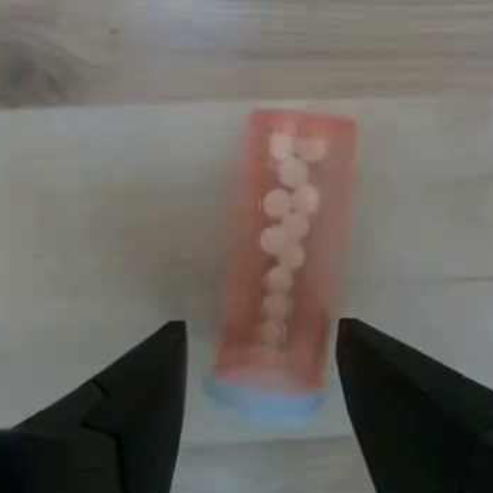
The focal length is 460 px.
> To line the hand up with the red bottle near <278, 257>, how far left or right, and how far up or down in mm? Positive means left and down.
-4, -19
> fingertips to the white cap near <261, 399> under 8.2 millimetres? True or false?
false
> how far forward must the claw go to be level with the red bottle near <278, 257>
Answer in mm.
7
